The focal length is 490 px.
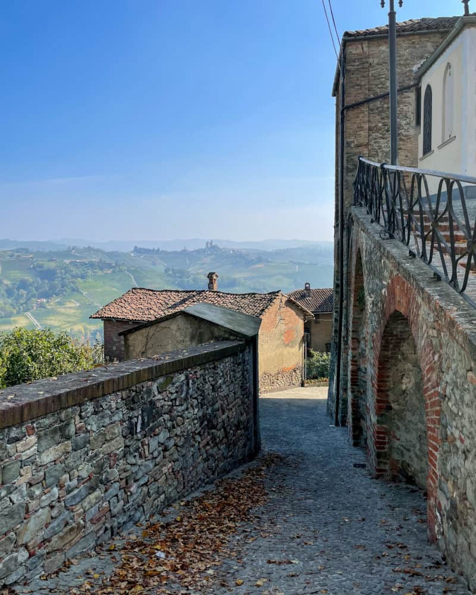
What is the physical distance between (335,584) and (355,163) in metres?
11.5

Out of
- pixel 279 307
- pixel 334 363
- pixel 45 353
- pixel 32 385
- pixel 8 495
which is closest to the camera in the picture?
pixel 8 495

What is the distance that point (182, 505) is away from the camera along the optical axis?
19.9ft

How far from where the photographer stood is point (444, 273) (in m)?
4.30

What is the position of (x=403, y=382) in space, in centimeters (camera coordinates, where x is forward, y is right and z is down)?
(707, 239, 122)

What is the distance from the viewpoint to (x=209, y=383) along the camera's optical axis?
723 centimetres

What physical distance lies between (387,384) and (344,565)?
10.8 ft

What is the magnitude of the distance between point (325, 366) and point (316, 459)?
2397 cm

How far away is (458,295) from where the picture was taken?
13.3 feet

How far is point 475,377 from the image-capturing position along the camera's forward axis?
3305 mm

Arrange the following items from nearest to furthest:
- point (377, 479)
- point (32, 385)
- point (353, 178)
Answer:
point (32, 385)
point (377, 479)
point (353, 178)

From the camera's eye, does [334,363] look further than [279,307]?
No

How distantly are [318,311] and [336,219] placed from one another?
23.2 meters

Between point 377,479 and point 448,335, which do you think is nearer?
point 448,335

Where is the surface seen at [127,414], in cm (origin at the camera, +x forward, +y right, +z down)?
(518, -117, 124)

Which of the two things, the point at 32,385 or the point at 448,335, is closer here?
the point at 448,335

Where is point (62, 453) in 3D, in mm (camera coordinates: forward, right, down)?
(4254, -1527, 1356)

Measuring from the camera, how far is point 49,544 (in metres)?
4.07

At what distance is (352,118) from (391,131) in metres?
5.24

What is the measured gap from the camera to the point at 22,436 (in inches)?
150

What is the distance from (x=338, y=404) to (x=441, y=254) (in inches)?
405

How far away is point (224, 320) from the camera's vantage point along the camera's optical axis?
378 inches

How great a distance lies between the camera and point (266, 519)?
5.83m
